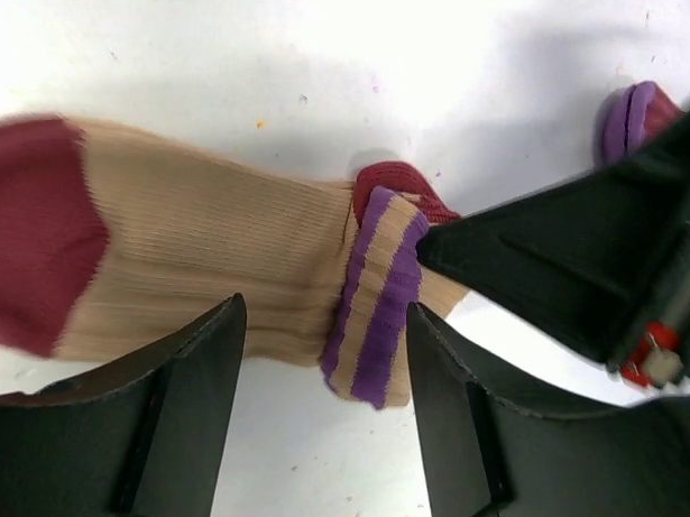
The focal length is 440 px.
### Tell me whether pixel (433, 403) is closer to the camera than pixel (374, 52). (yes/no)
Yes.

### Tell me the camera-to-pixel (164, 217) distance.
15.1 centimeters.

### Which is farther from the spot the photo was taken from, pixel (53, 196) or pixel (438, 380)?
Pixel (53, 196).

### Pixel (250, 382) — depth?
18.5 centimeters.

